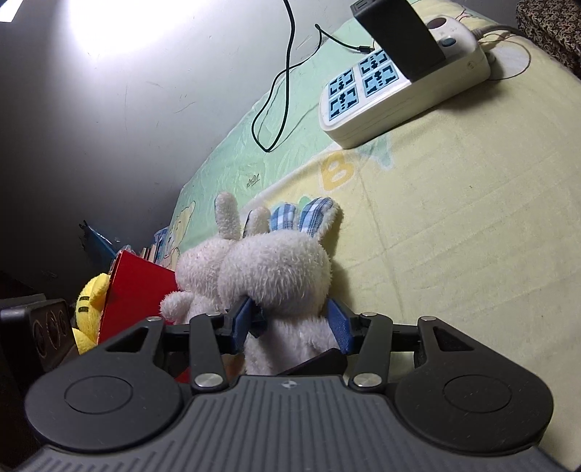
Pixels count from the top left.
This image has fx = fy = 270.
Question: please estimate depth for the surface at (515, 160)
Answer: approx. 0.115 m

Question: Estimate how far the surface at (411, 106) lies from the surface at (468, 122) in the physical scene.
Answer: approx. 0.048 m

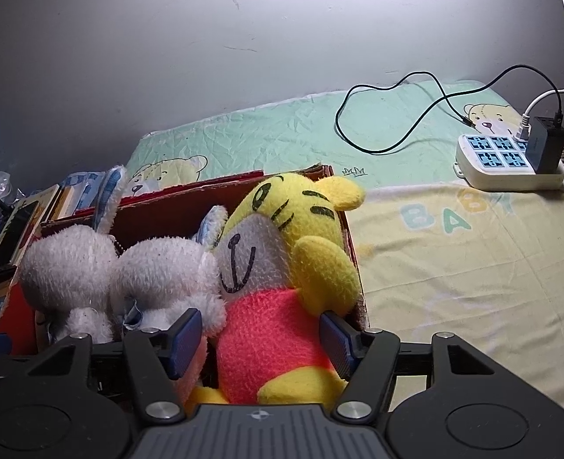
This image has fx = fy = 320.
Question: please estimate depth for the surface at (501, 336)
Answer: approx. 0.245 m

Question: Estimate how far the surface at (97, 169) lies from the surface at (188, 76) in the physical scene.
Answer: approx. 0.323 m

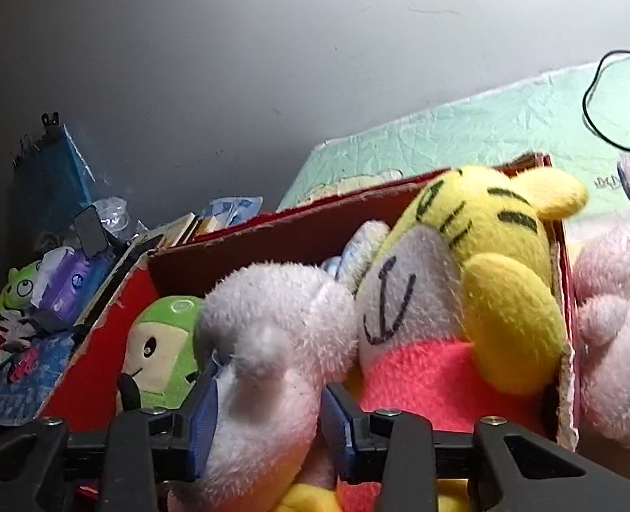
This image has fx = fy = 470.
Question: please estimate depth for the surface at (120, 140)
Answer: approx. 0.816 m

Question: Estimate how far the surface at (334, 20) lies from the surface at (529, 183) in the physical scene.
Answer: approx. 0.498 m

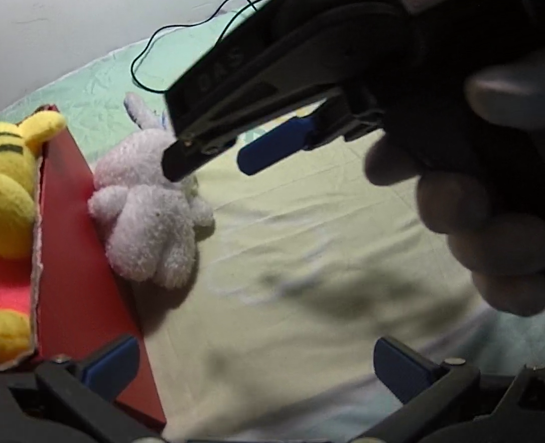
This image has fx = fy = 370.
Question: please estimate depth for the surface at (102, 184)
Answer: approx. 0.250 m

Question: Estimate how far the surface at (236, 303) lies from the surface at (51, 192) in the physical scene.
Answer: approx. 0.142 m

